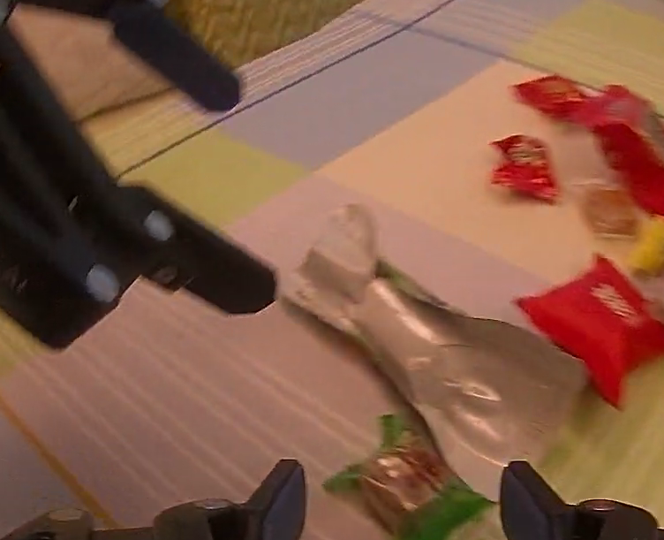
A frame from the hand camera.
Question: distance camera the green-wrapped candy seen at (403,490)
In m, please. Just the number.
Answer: 0.173

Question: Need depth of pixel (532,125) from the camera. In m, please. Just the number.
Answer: 0.340

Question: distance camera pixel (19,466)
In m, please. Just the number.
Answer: 0.201

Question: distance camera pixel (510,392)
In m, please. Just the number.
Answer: 0.195

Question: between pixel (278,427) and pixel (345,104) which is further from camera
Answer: pixel (345,104)

